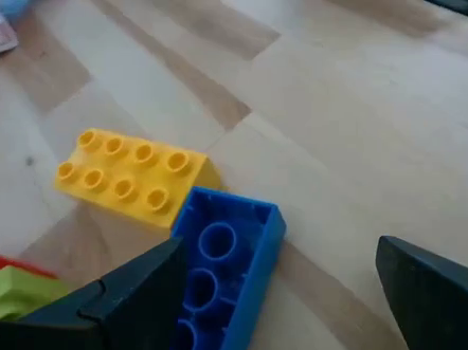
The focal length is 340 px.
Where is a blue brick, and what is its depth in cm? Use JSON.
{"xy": [229, 225], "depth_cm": 11.3}
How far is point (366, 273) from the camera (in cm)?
11.5
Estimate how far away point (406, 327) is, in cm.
9.1
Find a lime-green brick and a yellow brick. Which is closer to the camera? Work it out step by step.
Lime-green brick: at (15, 291), depth ≈ 11.1 cm
Yellow brick: at (135, 175), depth ≈ 13.3 cm
Depths: 11.1 < 13.3
Answer: lime-green brick
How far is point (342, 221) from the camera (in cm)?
12.6
